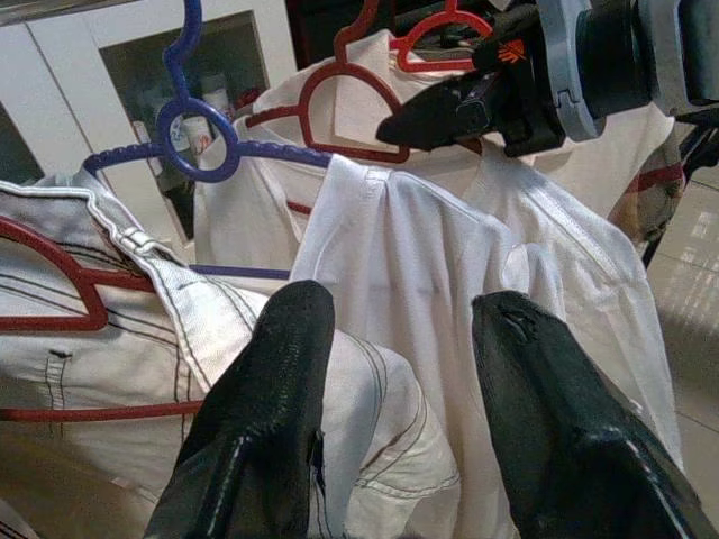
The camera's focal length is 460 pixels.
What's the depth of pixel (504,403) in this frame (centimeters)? Roughly 8.0 centimeters
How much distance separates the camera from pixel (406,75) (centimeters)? Roughly 34.6 centimeters
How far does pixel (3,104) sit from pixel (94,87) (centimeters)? Roughly 10.1 centimeters
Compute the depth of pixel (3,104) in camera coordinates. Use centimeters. Roughly 52.8 centimeters
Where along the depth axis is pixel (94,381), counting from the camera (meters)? Roughly 0.205 meters
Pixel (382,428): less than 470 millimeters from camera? Yes
